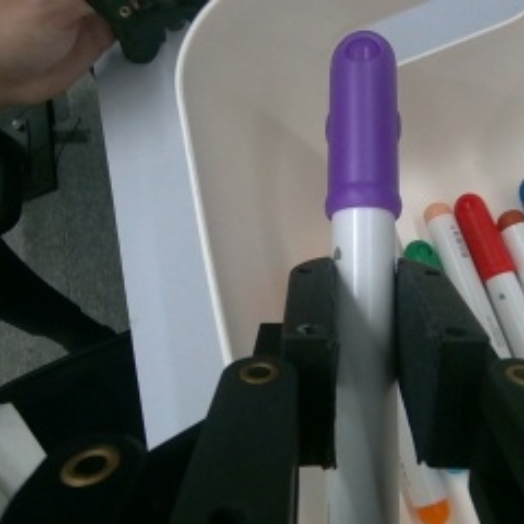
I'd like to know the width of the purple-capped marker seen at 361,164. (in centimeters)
1.8 centimeters
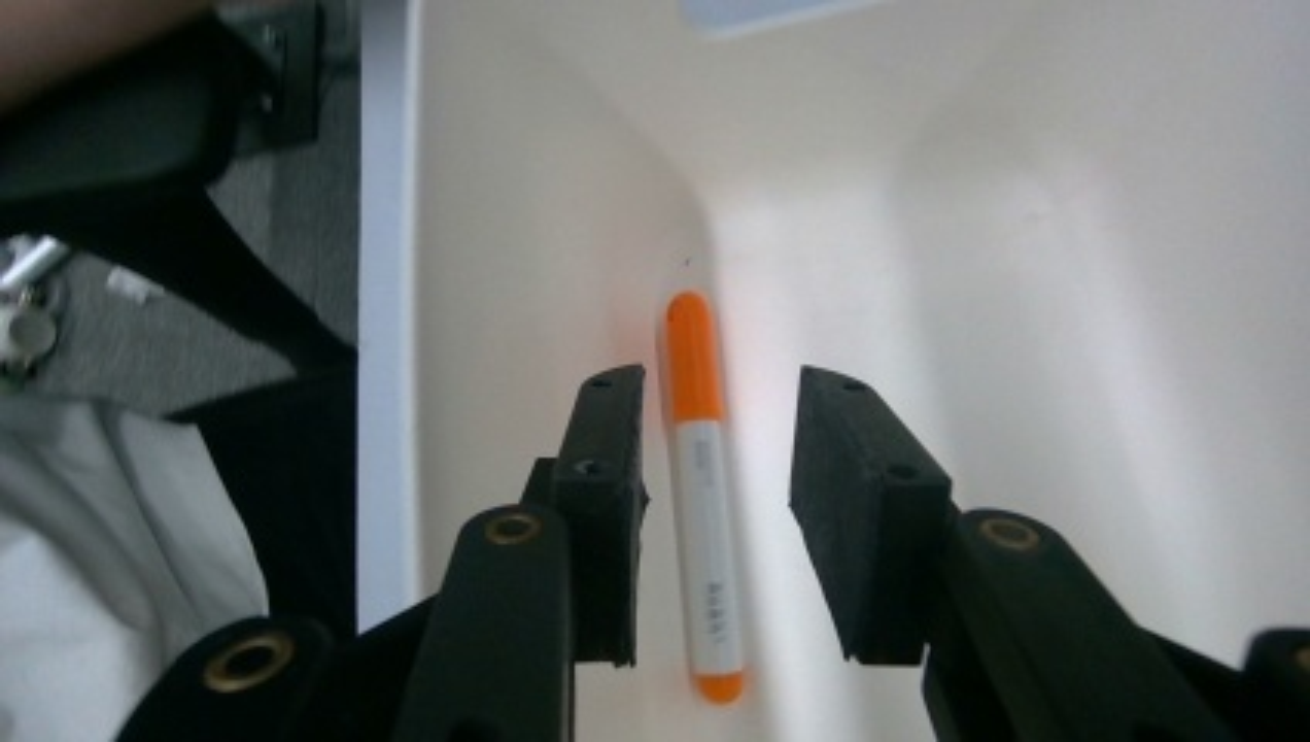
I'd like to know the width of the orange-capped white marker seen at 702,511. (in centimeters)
1.9 centimeters
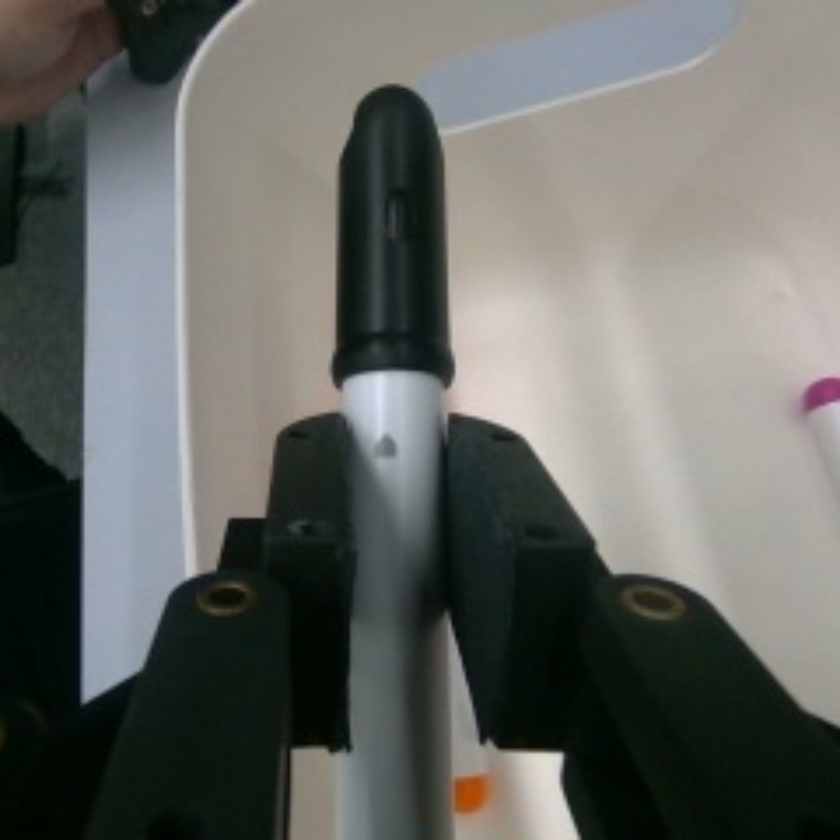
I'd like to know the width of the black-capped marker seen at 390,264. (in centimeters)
1.6 centimeters
